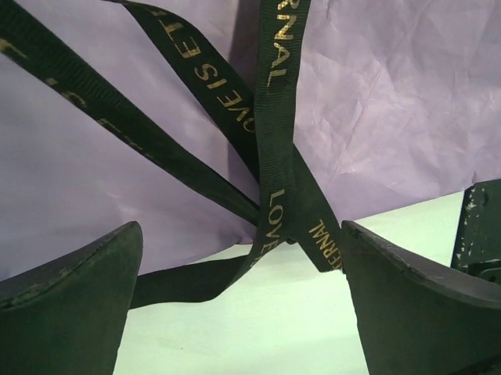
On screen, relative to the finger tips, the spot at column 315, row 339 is lower.
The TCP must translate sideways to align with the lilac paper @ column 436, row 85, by 10.2 centimeters right.
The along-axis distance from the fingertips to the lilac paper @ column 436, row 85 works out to 7.0 centimeters.
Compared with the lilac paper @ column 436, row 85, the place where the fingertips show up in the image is lower.
